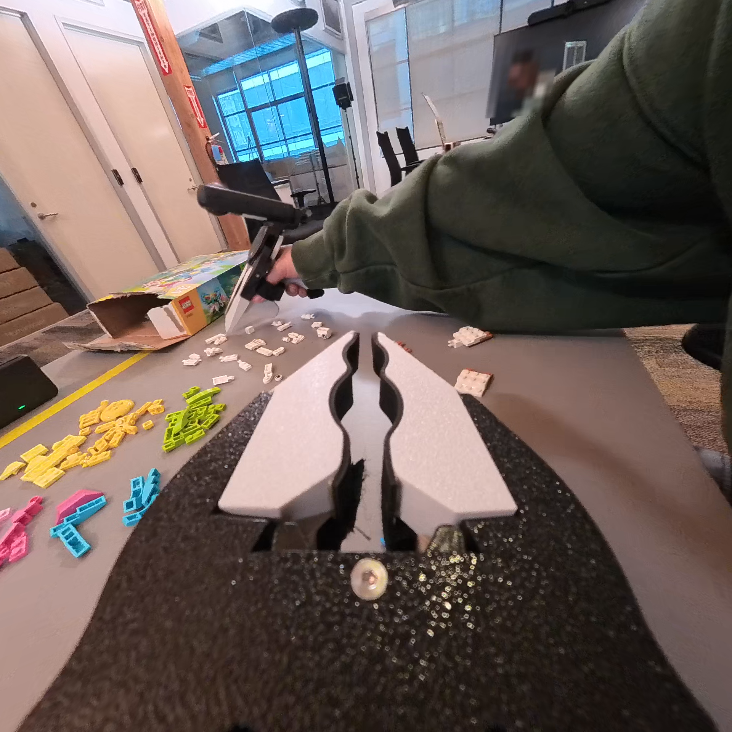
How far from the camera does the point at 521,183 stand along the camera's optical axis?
0.24 m

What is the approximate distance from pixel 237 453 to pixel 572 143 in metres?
0.29

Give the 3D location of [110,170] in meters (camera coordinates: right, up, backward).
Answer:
(-2.796, 2.140, -3.364)

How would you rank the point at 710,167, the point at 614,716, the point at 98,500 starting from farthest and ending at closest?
the point at 98,500 → the point at 710,167 → the point at 614,716

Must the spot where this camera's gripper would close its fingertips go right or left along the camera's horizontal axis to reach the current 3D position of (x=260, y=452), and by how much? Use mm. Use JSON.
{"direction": "left", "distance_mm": 26}

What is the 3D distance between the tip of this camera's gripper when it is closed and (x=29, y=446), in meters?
0.38

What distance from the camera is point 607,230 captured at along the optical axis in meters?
0.23

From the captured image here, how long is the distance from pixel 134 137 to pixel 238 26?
6.160 ft

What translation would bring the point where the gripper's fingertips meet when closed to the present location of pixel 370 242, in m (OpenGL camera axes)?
(0.005, 0.124, -0.193)

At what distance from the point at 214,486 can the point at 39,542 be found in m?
0.26

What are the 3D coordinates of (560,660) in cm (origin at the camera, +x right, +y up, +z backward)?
(2.6, -4.0, -4.2)

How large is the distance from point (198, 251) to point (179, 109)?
77.57 inches

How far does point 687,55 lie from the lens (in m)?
0.17

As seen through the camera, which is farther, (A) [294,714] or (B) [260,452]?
(B) [260,452]

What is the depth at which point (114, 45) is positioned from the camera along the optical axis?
11.067 feet

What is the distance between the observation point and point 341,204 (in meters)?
0.36

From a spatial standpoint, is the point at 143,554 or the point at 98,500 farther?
the point at 98,500

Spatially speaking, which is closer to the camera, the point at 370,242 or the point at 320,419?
the point at 320,419

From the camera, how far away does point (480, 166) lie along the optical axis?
0.844 ft

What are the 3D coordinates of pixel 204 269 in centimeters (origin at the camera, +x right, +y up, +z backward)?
(-29.0, 17.3, -55.2)

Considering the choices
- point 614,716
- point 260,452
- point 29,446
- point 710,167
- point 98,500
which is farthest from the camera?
point 29,446

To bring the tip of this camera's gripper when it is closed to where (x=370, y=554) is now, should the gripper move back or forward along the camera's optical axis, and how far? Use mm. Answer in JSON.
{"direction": "back", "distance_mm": 99}

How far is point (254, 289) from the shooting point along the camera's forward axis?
0.40 metres

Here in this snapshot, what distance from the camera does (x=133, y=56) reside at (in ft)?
11.67

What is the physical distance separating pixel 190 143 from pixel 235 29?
2.23 metres

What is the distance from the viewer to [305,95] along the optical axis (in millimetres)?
2999

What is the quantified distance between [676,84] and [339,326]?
0.34 m
